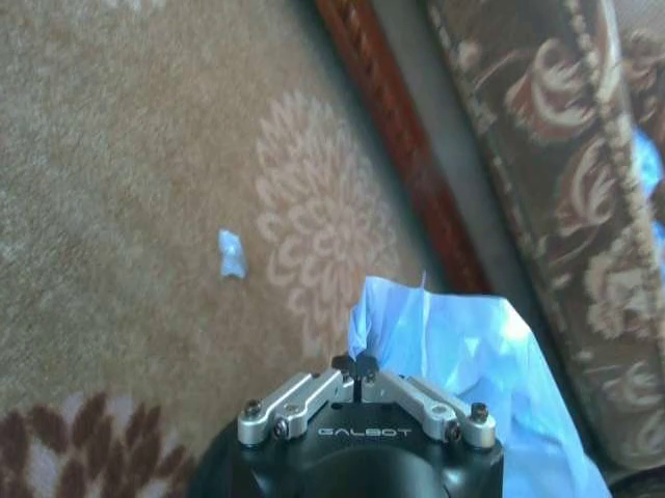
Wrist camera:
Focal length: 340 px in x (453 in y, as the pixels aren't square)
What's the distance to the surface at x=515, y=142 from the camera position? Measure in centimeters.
It's about 57.2 cm away.
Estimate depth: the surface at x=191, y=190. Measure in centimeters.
Depth: 40.5 cm.
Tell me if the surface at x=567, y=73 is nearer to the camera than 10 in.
No
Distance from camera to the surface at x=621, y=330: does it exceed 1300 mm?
No
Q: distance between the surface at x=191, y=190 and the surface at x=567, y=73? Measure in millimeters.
I get 563 mm.
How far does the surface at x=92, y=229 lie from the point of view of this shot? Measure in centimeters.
It's roughly 31.2 cm from the lens.
